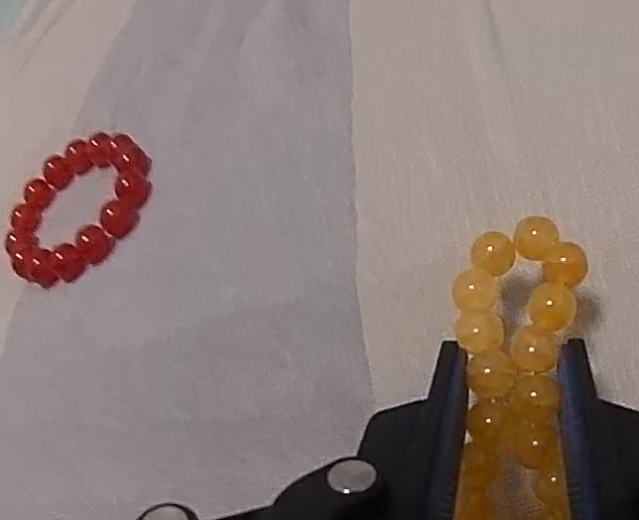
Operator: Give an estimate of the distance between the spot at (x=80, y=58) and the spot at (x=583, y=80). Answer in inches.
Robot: approx 10.8in
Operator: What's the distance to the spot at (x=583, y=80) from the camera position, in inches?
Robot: Close to 7.0in.
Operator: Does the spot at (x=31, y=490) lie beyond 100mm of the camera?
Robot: Yes
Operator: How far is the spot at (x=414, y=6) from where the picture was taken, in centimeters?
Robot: It's roughly 23.2cm from the lens.
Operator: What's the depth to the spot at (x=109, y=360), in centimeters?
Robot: It's roughly 19.5cm from the lens.
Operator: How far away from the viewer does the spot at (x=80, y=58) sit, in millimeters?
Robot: Looks like 322mm.
